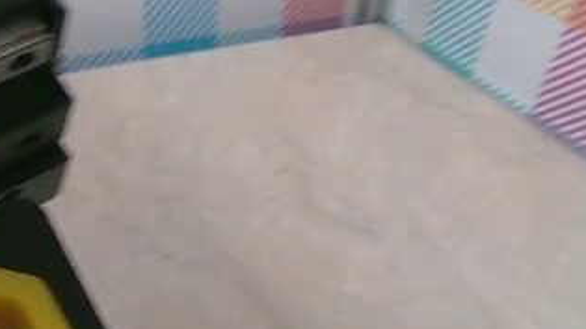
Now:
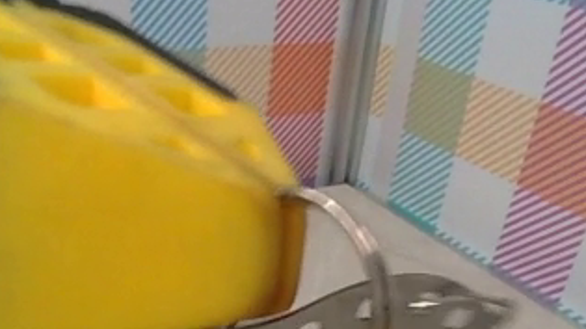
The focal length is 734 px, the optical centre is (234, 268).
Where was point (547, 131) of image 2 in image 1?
out of view
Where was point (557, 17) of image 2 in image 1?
out of view
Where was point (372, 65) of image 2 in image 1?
out of view
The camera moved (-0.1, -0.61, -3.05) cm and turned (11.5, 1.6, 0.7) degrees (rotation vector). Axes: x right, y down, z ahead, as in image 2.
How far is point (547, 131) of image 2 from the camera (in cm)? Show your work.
Match in image 1: out of view, so can't triangulate
Depth: about 69.3 cm
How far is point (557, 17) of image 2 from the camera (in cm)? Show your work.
Match in image 1: out of view, so can't triangulate
Depth: about 66.2 cm
